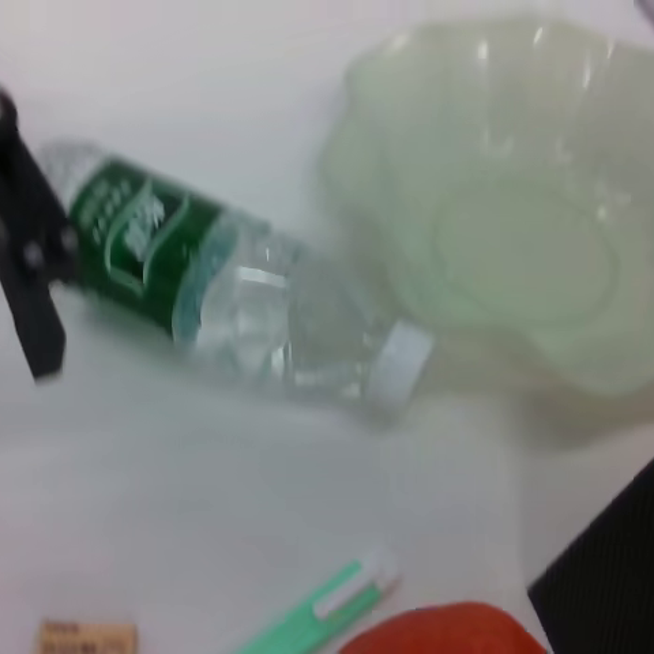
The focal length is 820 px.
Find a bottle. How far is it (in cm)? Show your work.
Position in the image: (240, 293)
Edge pixels: (189, 353), (251, 218)
Span in pixels = sqrt((251 - 189)**2 + (353 - 218)**2) = 149 px
Real span ~ 6.0 cm
Depth = focal length * real span / span in pixels = 820 * 6.0 / 149 = 33.0 cm
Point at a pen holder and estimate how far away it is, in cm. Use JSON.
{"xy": [634, 586], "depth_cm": 24.5}
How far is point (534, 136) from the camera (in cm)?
44.2
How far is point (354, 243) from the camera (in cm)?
40.5
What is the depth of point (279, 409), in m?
0.347
